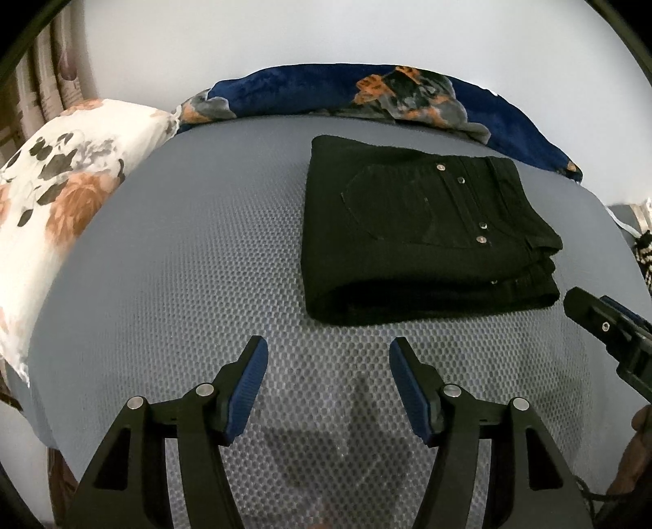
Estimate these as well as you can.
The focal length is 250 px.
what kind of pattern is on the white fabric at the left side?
it has a floral print with orange flowers and dark grey leaves.

Where along the depth axis is the surface at 356,206, counting from the camera? Give it in inches.
8.3 inches

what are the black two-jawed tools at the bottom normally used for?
gripping and picking things up

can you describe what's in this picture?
a folded black garment with metal buttons lies on a grey mesh-textured surface, with floral fabrics around it and black gripper jaws in the foreground.

Taking 3.4 inches as the threshold, is the surface at 479,284 beyond it from the camera? True or false?
True

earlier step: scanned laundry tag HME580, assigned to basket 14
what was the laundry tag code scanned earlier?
the laundry tag code was HME580.

is the camera less than 30 inches away from the dark blue floral blanket located at 367,94
True or false?
True

What's the distance to the surface at 201,212 from the camera position? Give it in inches.
10.1 inches

